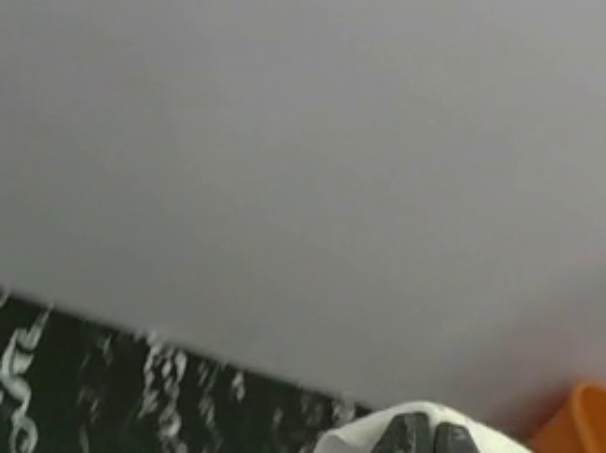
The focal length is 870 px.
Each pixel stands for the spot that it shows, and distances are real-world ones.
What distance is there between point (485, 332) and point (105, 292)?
0.392 metres

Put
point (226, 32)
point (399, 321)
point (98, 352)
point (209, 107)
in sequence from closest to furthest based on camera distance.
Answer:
1. point (226, 32)
2. point (209, 107)
3. point (98, 352)
4. point (399, 321)

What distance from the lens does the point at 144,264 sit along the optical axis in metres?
0.808

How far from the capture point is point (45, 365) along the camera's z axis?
2.540ft

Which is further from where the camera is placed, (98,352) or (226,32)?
(98,352)

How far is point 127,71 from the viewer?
2.224 ft

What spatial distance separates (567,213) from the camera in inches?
32.04

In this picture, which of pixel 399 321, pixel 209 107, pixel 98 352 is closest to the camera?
pixel 209 107

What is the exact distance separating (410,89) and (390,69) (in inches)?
1.01

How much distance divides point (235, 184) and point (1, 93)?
0.187 metres

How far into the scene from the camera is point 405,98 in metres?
0.712

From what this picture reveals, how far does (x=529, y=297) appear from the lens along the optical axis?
888 mm

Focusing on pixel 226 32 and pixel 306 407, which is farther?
pixel 306 407

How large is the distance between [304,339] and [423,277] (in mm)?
143

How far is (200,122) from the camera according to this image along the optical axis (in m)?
0.712

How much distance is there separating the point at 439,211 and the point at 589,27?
21.2cm

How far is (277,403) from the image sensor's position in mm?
898

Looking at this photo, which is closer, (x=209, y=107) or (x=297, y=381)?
(x=209, y=107)

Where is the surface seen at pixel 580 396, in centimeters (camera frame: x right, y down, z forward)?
(31.2, 19.1, 92.8)

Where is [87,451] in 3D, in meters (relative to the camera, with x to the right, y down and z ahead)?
(-0.176, 0.187, 0.730)

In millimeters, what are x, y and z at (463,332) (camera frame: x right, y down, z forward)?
(173, 114, 917)

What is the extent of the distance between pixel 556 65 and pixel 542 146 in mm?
82

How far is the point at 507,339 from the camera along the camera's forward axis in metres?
0.934
